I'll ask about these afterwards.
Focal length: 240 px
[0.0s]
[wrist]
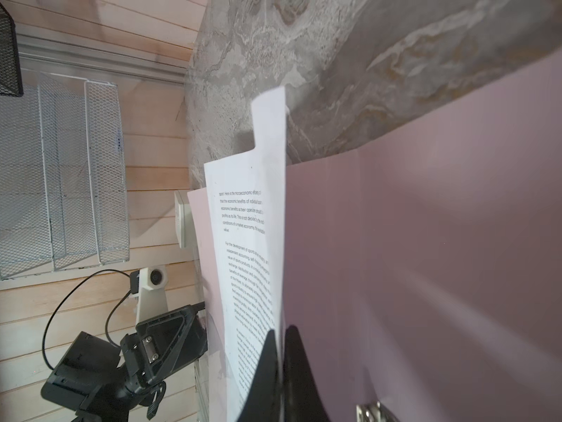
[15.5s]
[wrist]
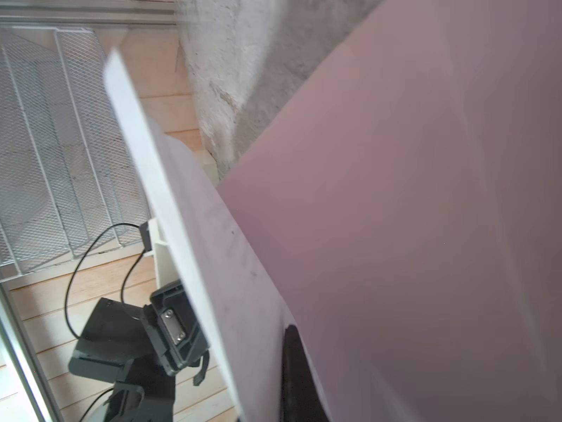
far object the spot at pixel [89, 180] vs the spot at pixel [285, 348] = the spot at pixel [89, 180]
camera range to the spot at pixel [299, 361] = 7.5 cm
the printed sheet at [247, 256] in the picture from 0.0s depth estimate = 15.8 cm
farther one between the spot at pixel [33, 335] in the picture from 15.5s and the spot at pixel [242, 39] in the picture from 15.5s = the spot at pixel [33, 335] in the picture from 15.5s
